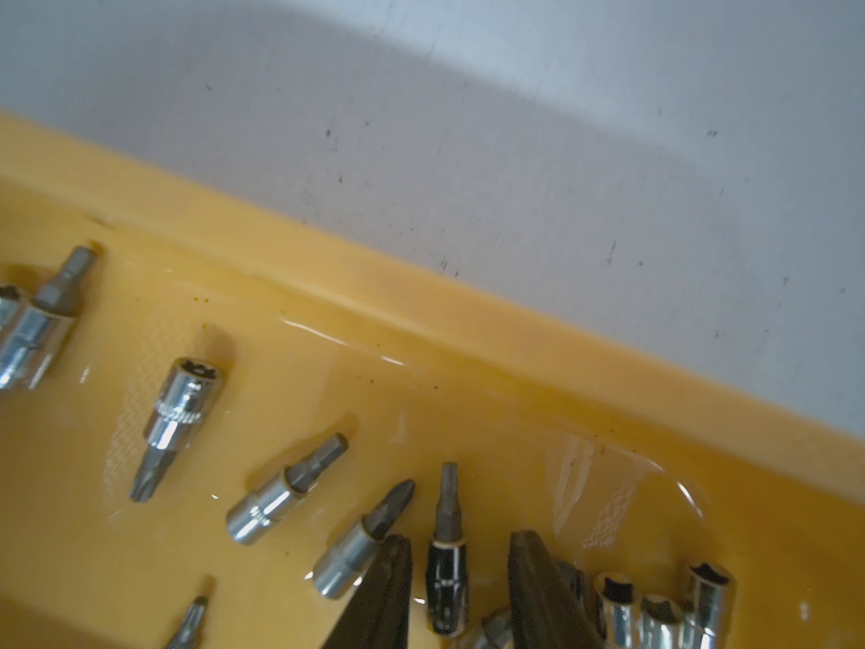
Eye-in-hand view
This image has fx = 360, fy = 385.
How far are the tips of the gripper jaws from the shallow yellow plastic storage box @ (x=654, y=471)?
62 millimeters.
